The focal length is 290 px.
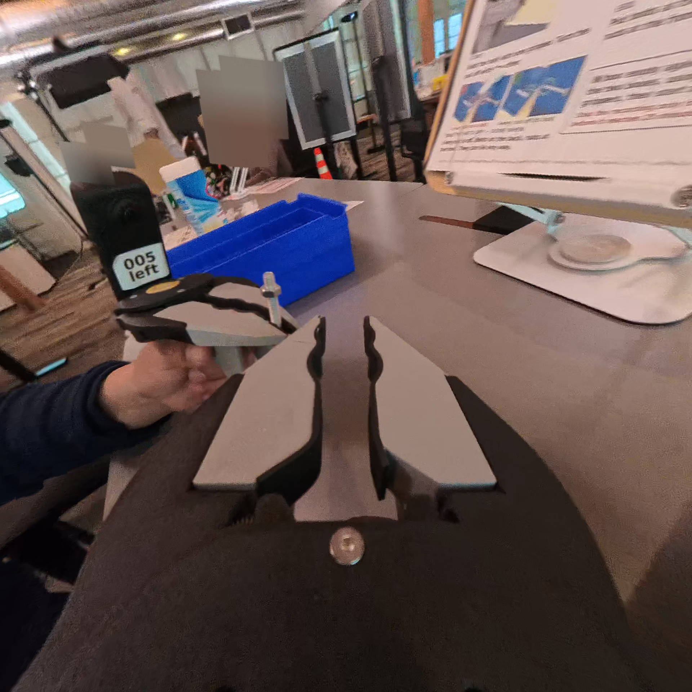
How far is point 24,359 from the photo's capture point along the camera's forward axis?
9.163 feet

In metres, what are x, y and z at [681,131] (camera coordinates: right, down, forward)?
(0.204, -0.131, 0.176)

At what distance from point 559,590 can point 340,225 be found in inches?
16.83

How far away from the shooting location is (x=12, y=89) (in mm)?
4801

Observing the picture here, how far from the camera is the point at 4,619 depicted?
243 millimetres

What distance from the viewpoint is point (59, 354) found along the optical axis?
8.730ft

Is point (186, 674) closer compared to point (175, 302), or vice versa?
point (186, 674)

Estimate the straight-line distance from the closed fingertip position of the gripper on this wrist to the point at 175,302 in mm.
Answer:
144

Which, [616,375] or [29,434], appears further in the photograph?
[29,434]

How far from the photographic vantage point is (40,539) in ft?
1.291

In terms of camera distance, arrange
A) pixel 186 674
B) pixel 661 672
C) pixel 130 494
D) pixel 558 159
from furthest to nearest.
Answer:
pixel 558 159 → pixel 661 672 → pixel 130 494 → pixel 186 674

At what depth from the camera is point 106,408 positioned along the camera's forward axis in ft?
0.952

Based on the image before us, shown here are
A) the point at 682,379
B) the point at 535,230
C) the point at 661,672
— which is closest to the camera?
the point at 661,672

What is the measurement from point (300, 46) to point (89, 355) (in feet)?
8.907

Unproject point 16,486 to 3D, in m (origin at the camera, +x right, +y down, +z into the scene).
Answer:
(-0.355, 0.151, 0.313)

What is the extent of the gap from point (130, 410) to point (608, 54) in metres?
0.488

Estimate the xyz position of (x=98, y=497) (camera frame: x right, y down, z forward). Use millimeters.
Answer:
(-1116, 682, 1307)

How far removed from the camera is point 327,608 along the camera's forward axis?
43 millimetres

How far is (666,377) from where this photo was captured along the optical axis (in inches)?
8.34

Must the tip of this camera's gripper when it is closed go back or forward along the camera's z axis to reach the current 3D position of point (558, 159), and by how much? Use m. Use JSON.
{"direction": "forward", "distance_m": 0.078}

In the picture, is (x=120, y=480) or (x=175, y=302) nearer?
(x=175, y=302)

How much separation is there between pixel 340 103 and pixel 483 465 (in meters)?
1.438

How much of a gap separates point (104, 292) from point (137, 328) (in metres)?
4.610

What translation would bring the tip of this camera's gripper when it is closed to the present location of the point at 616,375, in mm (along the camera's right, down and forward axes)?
(209, 37, 71)

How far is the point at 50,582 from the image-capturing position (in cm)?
60.5

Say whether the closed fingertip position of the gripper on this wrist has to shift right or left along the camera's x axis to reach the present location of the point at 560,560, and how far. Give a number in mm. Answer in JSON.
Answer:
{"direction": "right", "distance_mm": 39}

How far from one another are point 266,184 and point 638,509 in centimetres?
167.4
